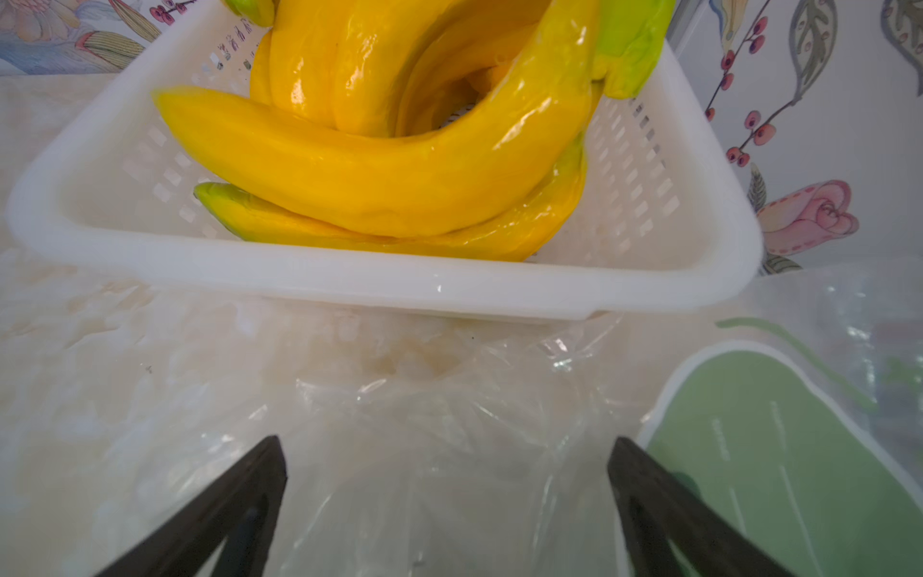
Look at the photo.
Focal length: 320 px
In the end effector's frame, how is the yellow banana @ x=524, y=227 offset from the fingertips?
Move the gripper 1.1 inches right, 1.8 inches up and 2.4 inches forward.
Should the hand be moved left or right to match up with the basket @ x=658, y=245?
Right, that's it.
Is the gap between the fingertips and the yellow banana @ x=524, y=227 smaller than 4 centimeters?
no
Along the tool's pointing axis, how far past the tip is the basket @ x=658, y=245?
2.7 inches.
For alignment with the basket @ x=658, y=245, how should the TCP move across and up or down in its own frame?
To center the basket @ x=658, y=245 on the tool axis, the gripper moves 3.5 inches right and 1.5 inches up.
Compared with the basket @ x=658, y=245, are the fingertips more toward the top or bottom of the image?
The fingertips are closer to the bottom edge than the basket @ x=658, y=245.
